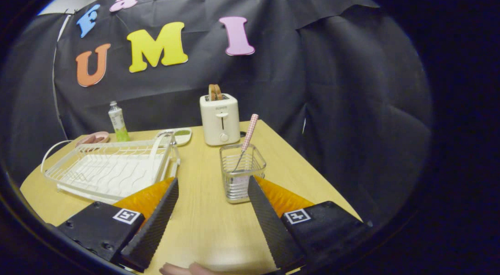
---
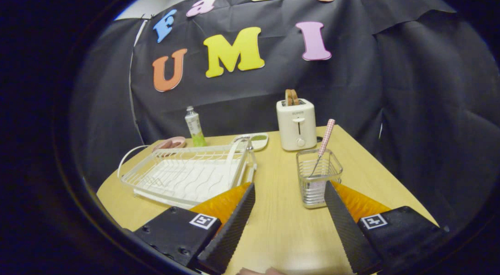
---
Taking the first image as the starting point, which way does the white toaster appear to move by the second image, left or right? right
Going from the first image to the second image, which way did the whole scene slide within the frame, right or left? right
